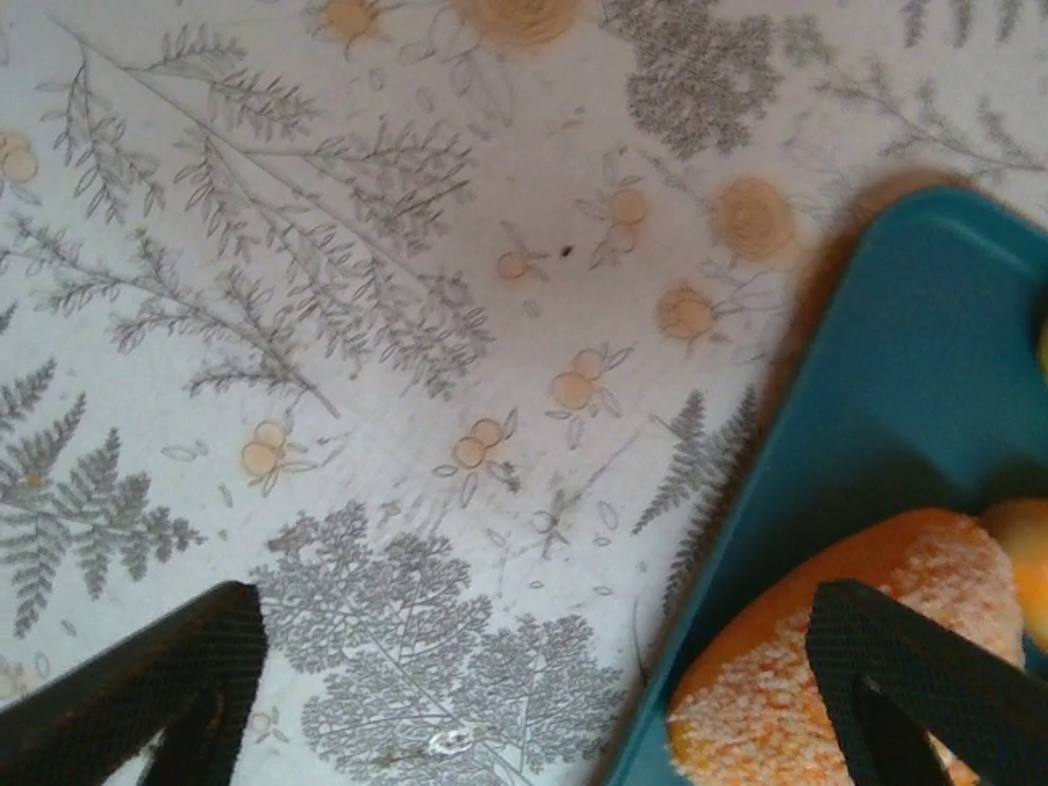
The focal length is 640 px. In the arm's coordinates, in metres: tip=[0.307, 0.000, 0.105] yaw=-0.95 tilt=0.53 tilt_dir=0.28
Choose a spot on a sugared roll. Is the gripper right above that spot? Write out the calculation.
Sugared roll: pixel (745, 721)
Spot straight below the gripper: (470, 511)
Error right in the image ≈ 0.068 m
Error up in the image ≈ -0.051 m
Image right, in the arm's axes = (cos(yaw), sin(yaw)) = (cos(-0.95), sin(-0.95)) = (0.582, -0.813)
Image up, in the arm's axes = (-sin(yaw), cos(yaw)) = (0.813, 0.582)
Move = error right * image right + error up * image up = 0.068 * (0.582, -0.813) + (-0.051) * (0.813, 0.582) = (-0.002, -0.085) m
Goal = tip + move = (0.307, 0.000) + (-0.002, -0.085) = (0.305, -0.085) m
Length of the move = sqrt((-0.002)^2 + (-0.085)^2) = 0.085 m
Lined up (within 0.02 m)? 0.085 >= 0.02, so no
